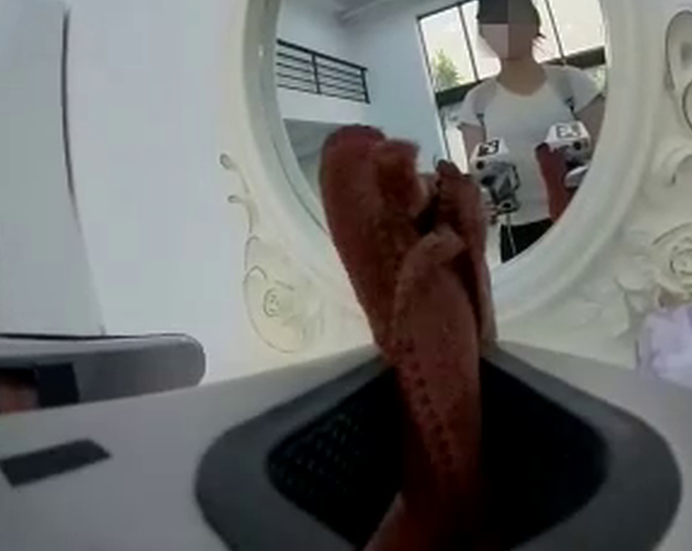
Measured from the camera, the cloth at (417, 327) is 4 inches away.
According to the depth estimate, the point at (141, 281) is 33 inches from the camera.
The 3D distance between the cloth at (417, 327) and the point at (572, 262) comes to 11 inches.
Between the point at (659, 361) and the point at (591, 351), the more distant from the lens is the point at (591, 351).
